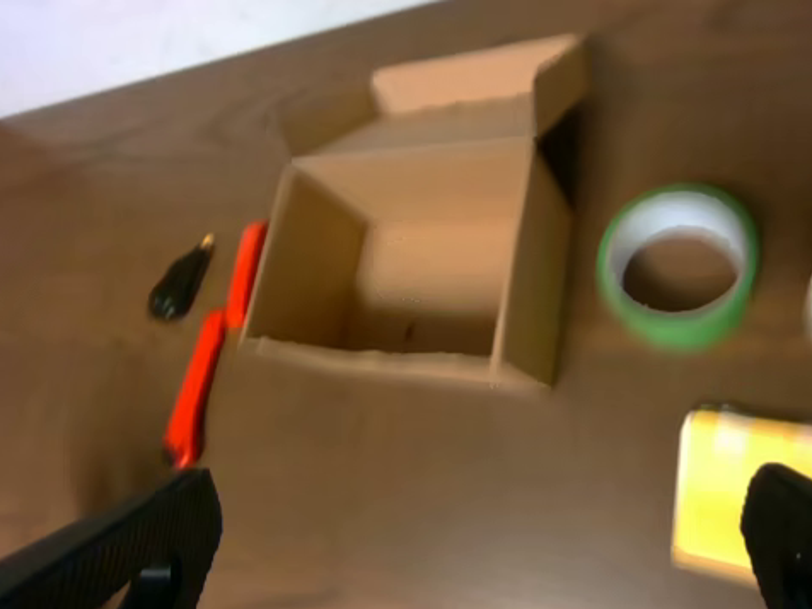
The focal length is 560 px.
(1) Moving sideways, through which edge could the yellow block at (730,442) leave the frame only after the longer trip: left or right?
Solution: left
(2) If the wrist camera were remounted upside down, on which side of the gripper would the green tape roll show up in its photos, right or left?
Solution: left
